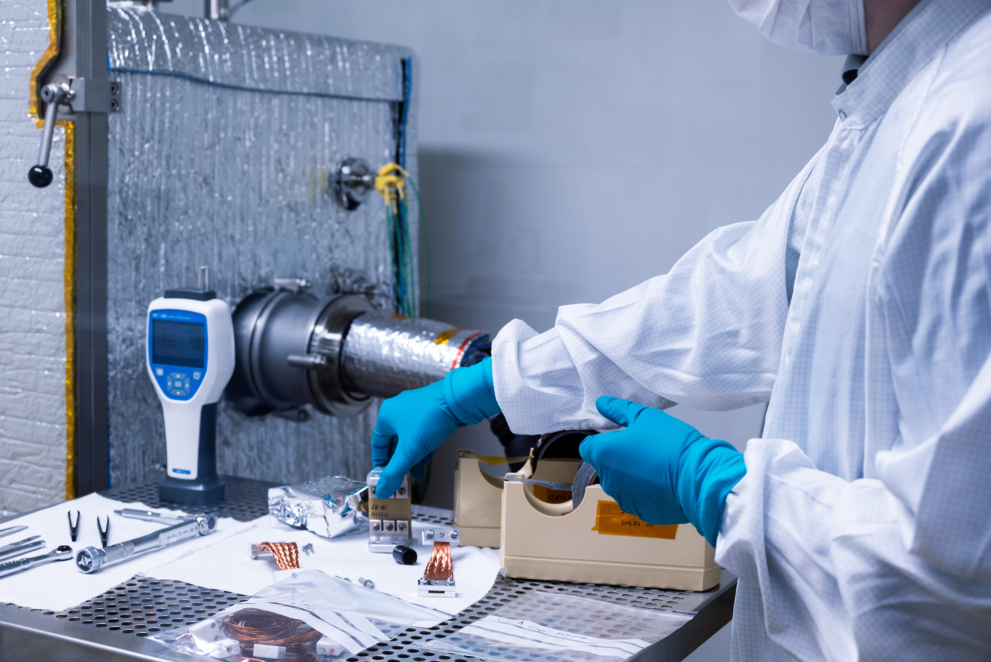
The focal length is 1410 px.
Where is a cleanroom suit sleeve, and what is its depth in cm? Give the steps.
Pixel: (665, 330)
Edges: (504, 413), (796, 265)
Size in the image = √((796 − 504)² + (413 − 265)²) = 327 px
Actual size ≈ 38.0 cm
Depth = focal length × actual size ÷ size in the image = 1410 × 38.0 ÷ 327 = 163.9 cm
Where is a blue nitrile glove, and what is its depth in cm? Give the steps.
Pixel: (662, 467)
Edges: (593, 435), (726, 501)
Size in the image = √((726 − 593)² + (501 − 435)²) = 148 px
Actual size ≈ 14.8 cm
Depth = focal length × actual size ÷ size in the image = 1410 × 14.8 ÷ 148 = 141.0 cm
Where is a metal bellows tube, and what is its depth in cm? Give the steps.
Pixel: (336, 353)
Edges: (237, 355), (488, 349)
Size in the image = √((488 − 237)² + (355 − 349)²) = 251 px
Actual size ≈ 36.7 cm
Depth = focal length × actual size ÷ size in the image = 1410 × 36.7 ÷ 251 = 206.2 cm
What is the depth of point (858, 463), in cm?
132.5
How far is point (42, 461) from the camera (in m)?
1.910
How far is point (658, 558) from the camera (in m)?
1.561
